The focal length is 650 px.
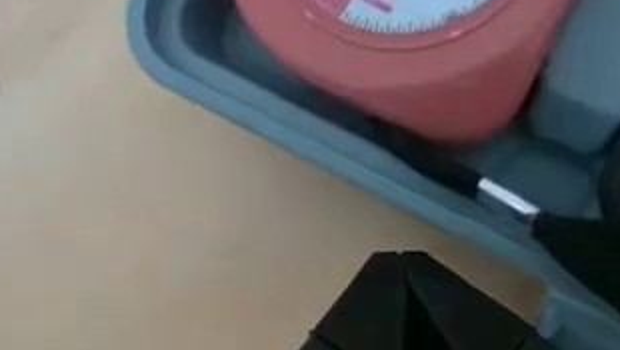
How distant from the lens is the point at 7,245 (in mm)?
149

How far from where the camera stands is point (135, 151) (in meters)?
0.142

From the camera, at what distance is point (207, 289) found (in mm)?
135

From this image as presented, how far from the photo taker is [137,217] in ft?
0.462

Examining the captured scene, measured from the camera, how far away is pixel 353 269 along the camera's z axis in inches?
5.02

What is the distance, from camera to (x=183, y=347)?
0.447ft

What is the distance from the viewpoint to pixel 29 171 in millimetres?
149

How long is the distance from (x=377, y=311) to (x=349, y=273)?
4.6cm

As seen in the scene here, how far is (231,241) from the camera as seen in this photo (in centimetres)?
13.5

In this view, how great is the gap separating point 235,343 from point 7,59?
0.275 feet

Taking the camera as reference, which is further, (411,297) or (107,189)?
(107,189)

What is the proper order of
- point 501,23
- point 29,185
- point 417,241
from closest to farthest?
point 501,23
point 417,241
point 29,185

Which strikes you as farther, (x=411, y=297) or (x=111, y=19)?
(x=111, y=19)

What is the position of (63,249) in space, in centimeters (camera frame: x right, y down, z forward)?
(-5.4, 1.6, 14.5)

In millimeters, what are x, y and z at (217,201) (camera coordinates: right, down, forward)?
(-19, 5, 136)

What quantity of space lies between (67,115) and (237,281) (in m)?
0.054

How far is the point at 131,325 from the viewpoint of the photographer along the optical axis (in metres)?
0.140

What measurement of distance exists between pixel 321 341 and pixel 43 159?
99 millimetres

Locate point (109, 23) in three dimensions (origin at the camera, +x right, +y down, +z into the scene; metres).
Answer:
(-0.044, -0.034, 0.145)

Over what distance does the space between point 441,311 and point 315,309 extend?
0.051 metres

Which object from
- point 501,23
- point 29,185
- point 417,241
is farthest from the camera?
point 29,185

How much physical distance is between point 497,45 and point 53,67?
105mm
